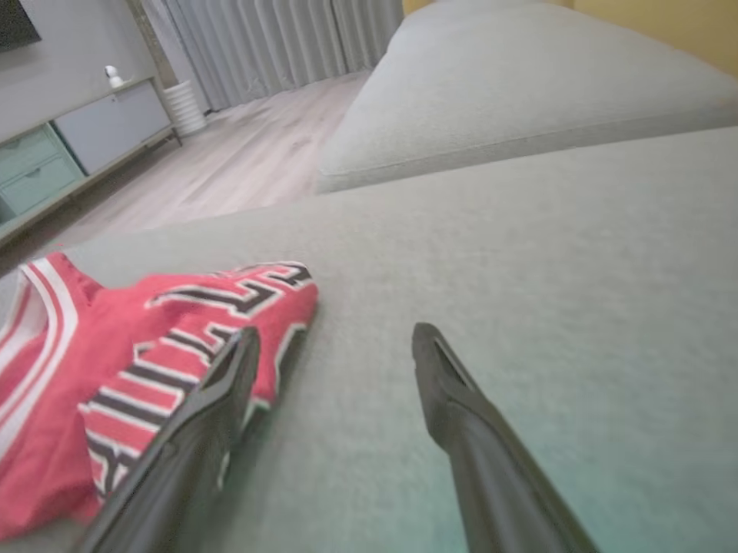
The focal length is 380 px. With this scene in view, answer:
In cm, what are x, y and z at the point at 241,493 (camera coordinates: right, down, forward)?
(-5.0, 8.5, 13.8)

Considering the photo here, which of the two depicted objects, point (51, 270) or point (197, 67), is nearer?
point (51, 270)

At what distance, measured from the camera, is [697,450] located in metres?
0.12

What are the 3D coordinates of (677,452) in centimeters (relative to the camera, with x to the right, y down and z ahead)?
(9.8, 5.6, 12.2)

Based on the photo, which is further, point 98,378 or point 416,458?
point 98,378

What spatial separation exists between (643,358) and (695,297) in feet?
0.14

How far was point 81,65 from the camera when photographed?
235.2 cm

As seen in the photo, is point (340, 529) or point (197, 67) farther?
point (197, 67)

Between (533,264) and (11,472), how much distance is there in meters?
0.27

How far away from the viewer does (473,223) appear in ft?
0.82

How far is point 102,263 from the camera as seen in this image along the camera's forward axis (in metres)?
0.37

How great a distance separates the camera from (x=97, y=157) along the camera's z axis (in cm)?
208.0

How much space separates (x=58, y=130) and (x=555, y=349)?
8.364 ft

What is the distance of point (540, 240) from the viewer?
0.22 metres

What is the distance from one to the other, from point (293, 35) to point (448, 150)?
11.320 feet

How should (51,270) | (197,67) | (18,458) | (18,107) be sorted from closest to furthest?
(18,458), (51,270), (18,107), (197,67)

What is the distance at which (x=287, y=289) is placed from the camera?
7.57 inches

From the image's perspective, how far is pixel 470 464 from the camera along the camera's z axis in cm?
7.1

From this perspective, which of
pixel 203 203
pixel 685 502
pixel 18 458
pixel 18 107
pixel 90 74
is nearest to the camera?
pixel 685 502

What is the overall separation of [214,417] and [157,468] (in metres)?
0.01

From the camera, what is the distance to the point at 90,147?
2.04 m

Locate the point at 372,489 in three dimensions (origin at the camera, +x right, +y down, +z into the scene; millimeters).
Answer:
(1, 76, 130)
